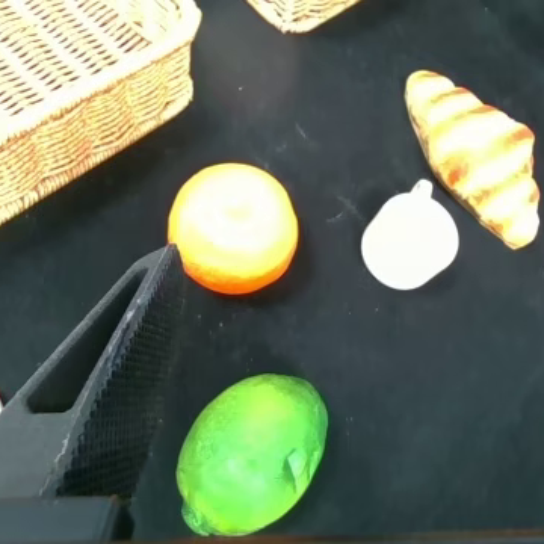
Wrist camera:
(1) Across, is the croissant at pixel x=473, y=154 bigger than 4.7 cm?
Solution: Yes
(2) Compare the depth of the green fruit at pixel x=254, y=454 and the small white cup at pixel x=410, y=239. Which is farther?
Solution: The small white cup
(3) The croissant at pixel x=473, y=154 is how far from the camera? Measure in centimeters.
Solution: Approximately 34.2 cm
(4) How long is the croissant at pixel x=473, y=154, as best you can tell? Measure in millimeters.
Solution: Approximately 140 mm
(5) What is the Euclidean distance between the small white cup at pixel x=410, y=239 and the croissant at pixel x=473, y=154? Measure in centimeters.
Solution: Approximately 9.0 cm
